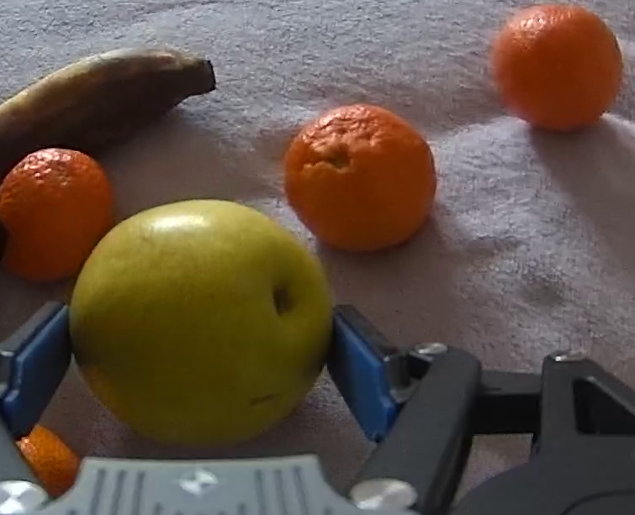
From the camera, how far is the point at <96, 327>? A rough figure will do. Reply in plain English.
The point at <96, 327> lies at roughly 0.12 m from the camera.

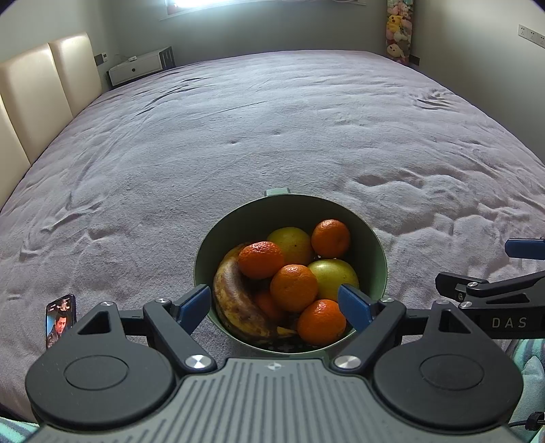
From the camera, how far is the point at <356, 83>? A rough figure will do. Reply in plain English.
The point at <356, 83> lies at roughly 0.81 m from the camera.

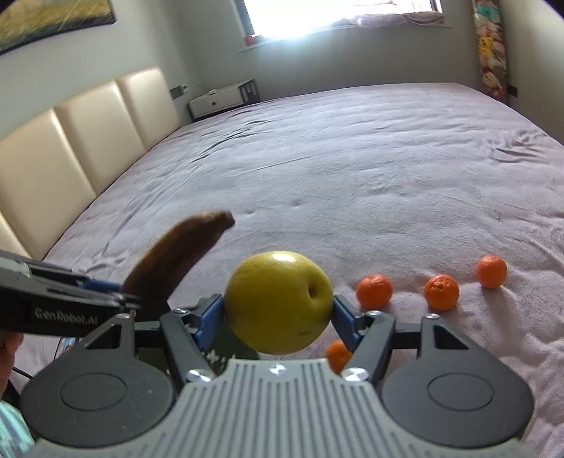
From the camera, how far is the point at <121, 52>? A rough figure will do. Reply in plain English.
The point at <121, 52> lies at roughly 1.19 m from the camera.

